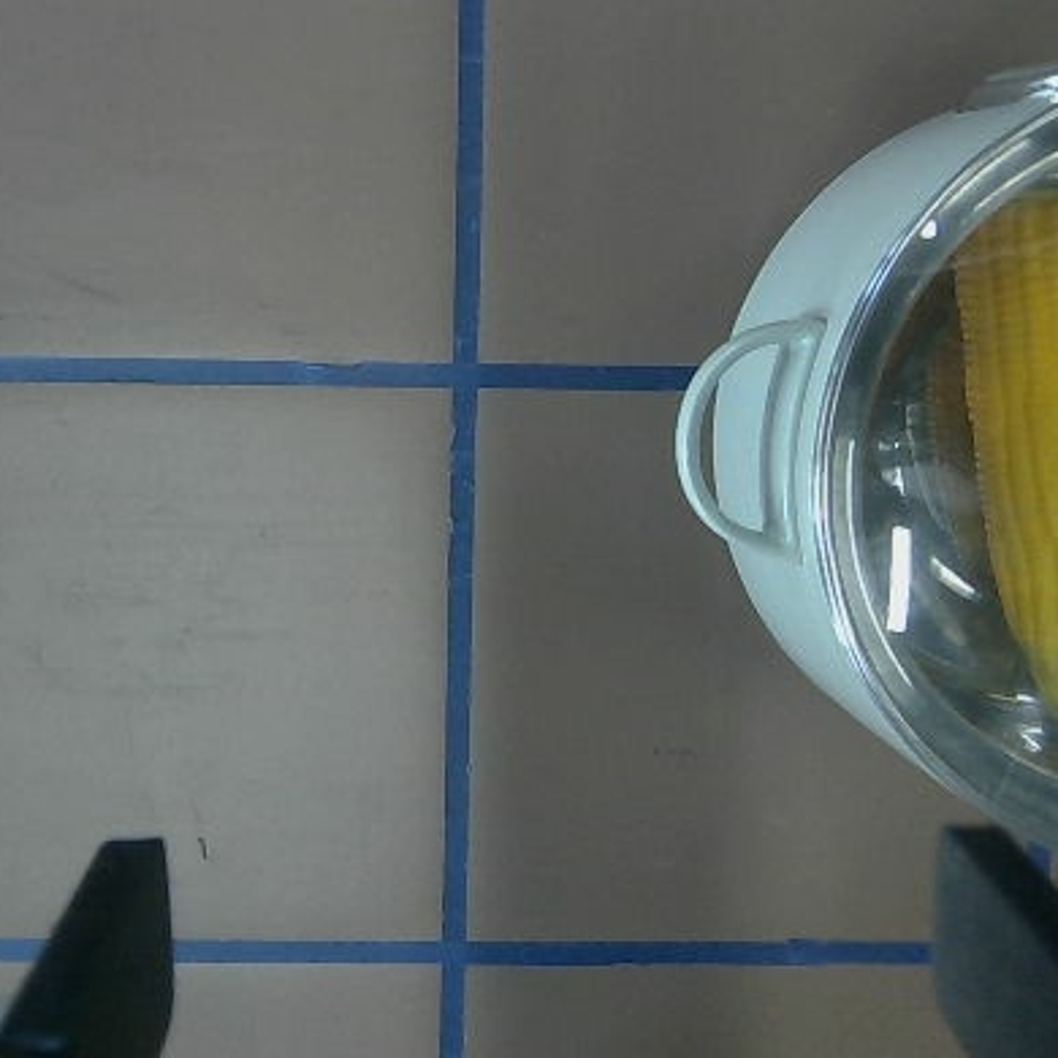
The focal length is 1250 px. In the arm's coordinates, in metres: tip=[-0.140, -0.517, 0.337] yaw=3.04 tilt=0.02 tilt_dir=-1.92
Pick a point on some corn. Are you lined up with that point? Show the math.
Corn: at (1043, 291)
Spot straight below the gripper: (472, 480)
Offset right in the picture ~ 0.179 m
Offset up in the picture ~ 0.071 m
Picture right, in the arm's axes = (cos(yaw), sin(yaw)) = (cos(3.04), sin(3.04)) = (-0.995, 0.101)
Picture up, in the arm's axes = (-sin(yaw), cos(yaw)) = (-0.101, -0.995)
Move = offset right * picture right + offset up * picture up = 0.179 * (-0.995, 0.101) + 0.071 * (-0.101, -0.995) = (-0.185, -0.053) m
Target = tip + move = (-0.140, -0.517) + (-0.185, -0.053) = (-0.325, -0.570) m
Distance to move = sqrt((-0.185)**2 + (-0.053)**2) = 0.192 m
Lined up (within 0.02 m)? 0.192 >= 0.02, so no
